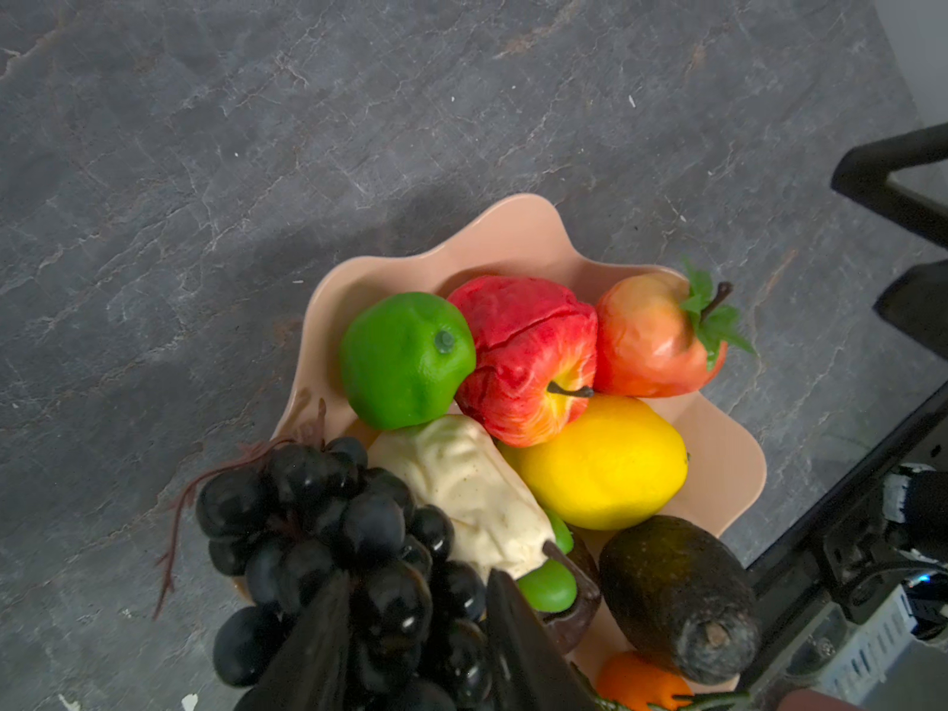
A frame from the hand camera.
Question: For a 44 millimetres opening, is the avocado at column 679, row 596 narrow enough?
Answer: No.

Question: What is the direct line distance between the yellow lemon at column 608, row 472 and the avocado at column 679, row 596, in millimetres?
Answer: About 52 millimetres.

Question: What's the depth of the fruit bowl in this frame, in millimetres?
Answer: About 181 millimetres.

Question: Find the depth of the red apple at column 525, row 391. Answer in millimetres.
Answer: About 155 millimetres.

